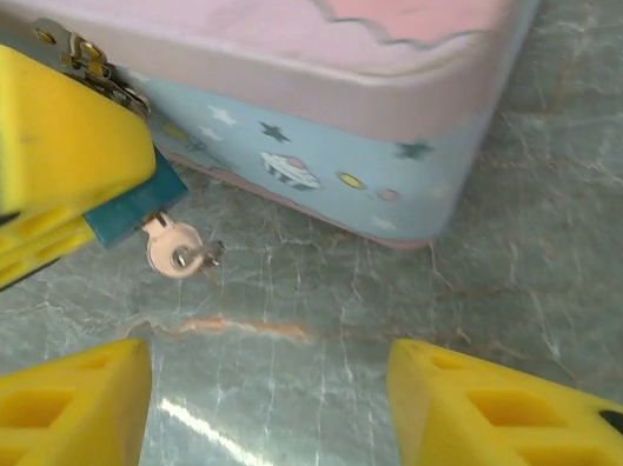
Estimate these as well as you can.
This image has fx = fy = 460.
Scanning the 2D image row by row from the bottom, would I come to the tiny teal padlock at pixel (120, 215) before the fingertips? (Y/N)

N

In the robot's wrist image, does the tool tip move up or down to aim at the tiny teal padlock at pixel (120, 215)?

up

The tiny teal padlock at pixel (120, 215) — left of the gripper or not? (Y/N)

Y

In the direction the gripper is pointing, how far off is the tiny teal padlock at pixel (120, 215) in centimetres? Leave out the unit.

2.5

